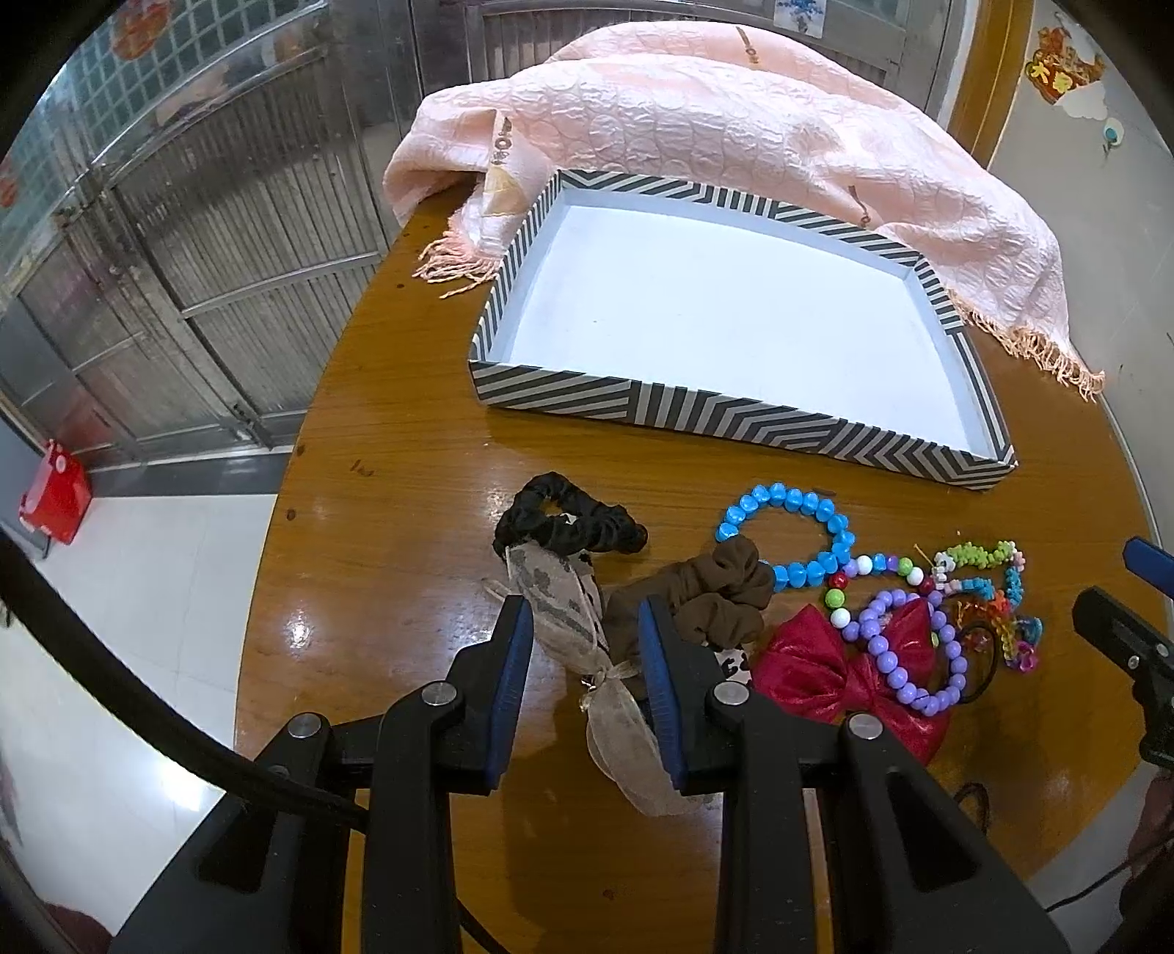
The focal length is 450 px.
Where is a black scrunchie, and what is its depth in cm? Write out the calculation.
Position in the image: (569, 525)
Edge pixels: (501, 514), (632, 516)
Apparent size = sqrt((632 - 501)**2 + (516 - 514)**2) = 131 px
Actual size ~ 5.2 cm
Distance = focal length * actual size / apparent size = 450 * 5.2 / 131 = 17.9 cm
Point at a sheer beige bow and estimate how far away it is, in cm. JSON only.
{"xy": [566, 610], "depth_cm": 15.6}
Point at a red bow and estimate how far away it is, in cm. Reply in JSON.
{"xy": [808, 672], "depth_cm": 15.6}
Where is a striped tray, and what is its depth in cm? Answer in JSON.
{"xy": [661, 408], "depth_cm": 20.9}
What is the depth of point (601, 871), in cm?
13.4
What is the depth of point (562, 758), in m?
0.158
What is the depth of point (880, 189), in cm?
29.0
